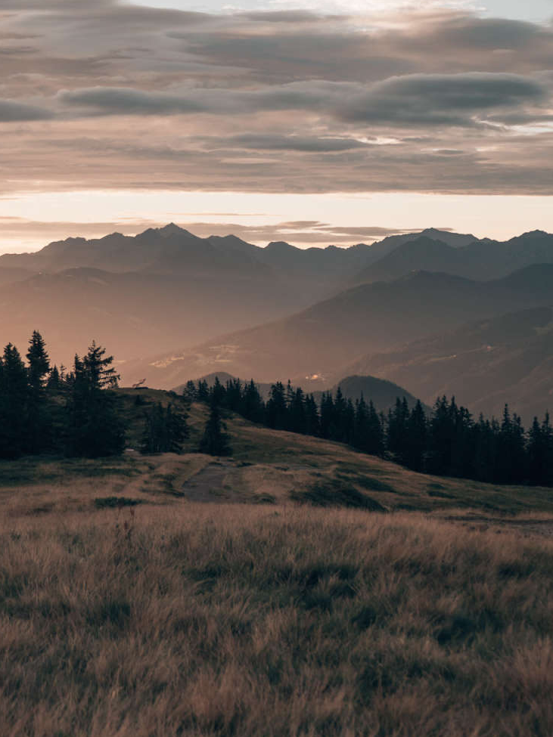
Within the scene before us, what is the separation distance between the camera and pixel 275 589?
8.68m

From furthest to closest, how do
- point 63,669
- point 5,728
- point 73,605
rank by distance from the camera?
point 73,605, point 63,669, point 5,728

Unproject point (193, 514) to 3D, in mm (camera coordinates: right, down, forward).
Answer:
(-1962, 3436, 17474)

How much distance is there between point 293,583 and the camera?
9.13 meters

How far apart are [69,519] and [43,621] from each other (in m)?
9.79

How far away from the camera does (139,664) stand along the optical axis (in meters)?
6.03

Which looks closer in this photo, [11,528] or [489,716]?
[489,716]

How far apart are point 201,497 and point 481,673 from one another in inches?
1144

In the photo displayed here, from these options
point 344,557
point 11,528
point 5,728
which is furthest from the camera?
point 11,528

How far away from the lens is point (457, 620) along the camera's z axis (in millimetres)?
7988

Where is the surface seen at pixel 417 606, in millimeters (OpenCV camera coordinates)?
(1484, 2552, 8218)

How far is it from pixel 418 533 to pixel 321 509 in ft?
27.7

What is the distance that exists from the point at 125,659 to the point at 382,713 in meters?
2.18

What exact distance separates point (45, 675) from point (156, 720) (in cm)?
138

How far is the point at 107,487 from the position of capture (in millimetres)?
37956

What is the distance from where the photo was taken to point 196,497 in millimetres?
34518

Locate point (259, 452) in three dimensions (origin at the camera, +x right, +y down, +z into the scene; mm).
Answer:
(-1816, 8645, 76426)

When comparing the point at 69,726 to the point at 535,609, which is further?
the point at 535,609

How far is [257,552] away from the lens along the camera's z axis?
1027 cm

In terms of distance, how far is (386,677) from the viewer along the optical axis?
6.18 m

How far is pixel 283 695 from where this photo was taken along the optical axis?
5.64 meters

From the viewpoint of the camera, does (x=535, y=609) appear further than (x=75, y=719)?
Yes

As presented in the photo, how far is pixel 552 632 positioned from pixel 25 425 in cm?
7108
